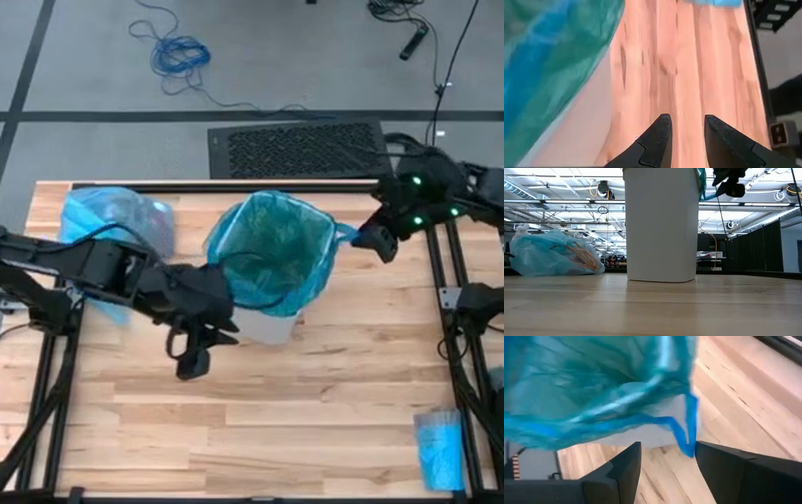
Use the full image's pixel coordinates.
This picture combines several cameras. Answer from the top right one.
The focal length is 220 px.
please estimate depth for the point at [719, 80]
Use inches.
18.2 in
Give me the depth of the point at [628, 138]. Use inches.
15.7 in
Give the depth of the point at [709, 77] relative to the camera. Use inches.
18.2 in
